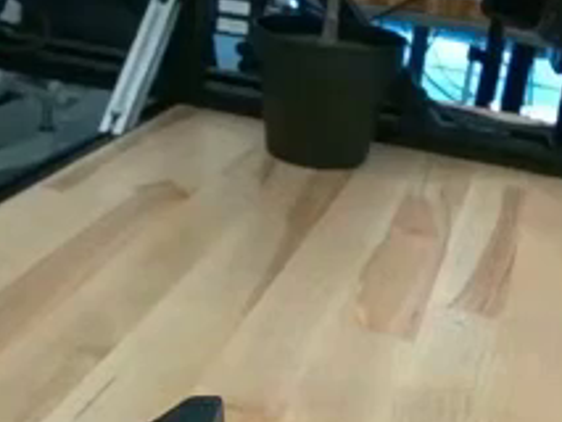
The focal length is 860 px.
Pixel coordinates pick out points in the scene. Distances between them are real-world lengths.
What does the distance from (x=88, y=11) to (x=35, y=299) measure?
45.4cm

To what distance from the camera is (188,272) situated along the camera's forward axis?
49.1cm

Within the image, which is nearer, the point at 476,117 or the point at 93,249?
the point at 93,249

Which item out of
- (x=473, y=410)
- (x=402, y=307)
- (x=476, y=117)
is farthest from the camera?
(x=476, y=117)

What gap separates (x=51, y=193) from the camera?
0.579m

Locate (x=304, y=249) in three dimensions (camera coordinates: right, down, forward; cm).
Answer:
(1.5, 2.4, 53.7)

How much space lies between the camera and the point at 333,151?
0.669 metres

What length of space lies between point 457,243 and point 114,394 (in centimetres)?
27.5

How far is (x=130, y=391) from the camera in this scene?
38.1cm

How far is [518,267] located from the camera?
0.541 metres

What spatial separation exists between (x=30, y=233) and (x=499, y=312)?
277 millimetres

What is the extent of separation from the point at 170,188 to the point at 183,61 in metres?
0.207

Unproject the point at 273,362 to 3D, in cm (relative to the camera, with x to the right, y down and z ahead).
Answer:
(-0.3, 7.3, 41.2)

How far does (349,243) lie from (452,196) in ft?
0.442

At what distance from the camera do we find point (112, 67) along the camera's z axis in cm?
81.8

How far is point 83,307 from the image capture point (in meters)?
0.445

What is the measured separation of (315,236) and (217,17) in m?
0.319

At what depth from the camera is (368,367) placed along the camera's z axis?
41.6 centimetres

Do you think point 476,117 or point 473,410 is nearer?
point 473,410

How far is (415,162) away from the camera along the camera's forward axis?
71.7 centimetres

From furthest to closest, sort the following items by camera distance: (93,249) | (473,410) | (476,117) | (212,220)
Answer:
(476,117)
(212,220)
(93,249)
(473,410)

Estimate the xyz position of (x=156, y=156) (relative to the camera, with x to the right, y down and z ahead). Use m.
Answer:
(-0.092, -0.039, 0.666)
